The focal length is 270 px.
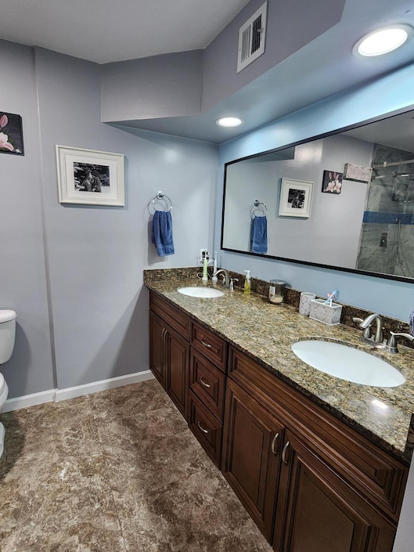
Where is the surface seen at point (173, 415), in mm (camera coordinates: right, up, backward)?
(-256, -1031, -2000)

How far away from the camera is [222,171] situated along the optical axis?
7.86 ft

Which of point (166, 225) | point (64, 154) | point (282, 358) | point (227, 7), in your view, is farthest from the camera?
point (166, 225)

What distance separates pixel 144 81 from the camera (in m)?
1.78

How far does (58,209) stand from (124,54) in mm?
1073

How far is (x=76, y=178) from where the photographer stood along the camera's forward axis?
186cm

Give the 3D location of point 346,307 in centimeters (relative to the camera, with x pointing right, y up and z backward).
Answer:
(73, -17, -148)

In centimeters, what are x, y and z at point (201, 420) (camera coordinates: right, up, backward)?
(-4, -87, -163)

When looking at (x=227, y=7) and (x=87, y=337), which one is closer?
(x=227, y=7)

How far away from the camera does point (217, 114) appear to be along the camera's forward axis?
1.75m

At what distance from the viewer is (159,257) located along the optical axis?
2.31 meters

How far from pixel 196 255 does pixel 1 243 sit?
1.47 metres

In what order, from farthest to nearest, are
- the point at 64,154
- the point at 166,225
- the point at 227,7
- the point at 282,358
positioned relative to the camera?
the point at 166,225 → the point at 64,154 → the point at 227,7 → the point at 282,358

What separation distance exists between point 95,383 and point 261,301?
152cm

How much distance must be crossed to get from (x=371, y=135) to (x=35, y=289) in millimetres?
2215

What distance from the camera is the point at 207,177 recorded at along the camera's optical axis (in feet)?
7.90

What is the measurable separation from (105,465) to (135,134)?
222 centimetres

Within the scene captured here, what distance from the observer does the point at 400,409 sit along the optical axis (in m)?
0.84

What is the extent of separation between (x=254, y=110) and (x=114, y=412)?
2252 millimetres

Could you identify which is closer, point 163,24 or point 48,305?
point 163,24

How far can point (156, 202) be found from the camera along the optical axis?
2.21m

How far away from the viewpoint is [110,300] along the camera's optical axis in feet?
7.09

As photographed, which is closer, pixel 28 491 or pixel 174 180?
pixel 28 491
